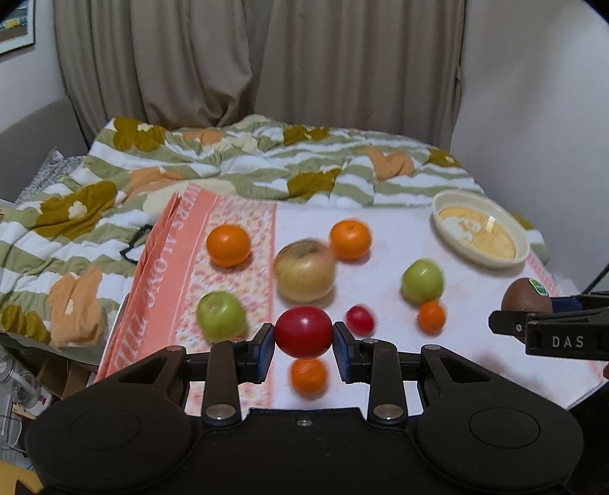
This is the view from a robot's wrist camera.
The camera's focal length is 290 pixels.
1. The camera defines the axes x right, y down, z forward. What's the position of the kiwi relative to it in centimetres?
(17.0, 2.3, 17.0)
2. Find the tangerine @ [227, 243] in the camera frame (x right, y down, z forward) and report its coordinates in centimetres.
(-9.7, -2.8, 34.6)
